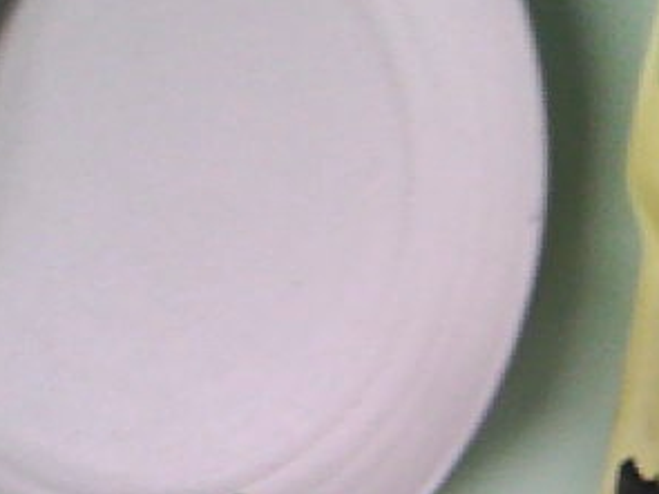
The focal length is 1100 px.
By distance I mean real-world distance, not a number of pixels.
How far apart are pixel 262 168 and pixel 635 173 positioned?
0.297 feet

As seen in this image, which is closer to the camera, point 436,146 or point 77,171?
point 436,146

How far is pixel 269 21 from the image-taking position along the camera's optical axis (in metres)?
0.273

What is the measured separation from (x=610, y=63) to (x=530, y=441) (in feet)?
0.282

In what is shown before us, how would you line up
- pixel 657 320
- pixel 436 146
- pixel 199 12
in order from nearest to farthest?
1. pixel 657 320
2. pixel 436 146
3. pixel 199 12

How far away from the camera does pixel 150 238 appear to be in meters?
0.282

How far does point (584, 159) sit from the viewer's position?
0.795ft

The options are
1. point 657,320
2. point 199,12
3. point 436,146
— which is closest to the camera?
point 657,320

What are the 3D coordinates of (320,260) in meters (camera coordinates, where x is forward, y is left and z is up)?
(0.264, 0.002, -0.003)

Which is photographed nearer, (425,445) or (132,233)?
(425,445)

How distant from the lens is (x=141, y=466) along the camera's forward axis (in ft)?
0.915

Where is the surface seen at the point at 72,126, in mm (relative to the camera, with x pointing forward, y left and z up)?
(293, 66, 31)

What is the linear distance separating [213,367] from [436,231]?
6.6cm

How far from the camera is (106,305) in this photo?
11.25 inches

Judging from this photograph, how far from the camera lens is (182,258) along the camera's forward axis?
0.278 m

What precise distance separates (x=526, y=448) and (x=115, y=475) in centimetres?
10.6

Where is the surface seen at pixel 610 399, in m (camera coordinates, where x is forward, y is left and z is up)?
(0.236, -0.061, -0.033)

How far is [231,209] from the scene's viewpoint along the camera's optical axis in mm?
274

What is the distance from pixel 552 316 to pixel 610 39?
63 millimetres

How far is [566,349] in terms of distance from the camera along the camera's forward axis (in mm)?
241

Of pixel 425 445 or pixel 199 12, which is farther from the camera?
pixel 199 12

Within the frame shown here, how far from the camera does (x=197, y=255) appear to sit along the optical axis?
27.6 cm

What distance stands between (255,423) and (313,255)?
4.3 centimetres
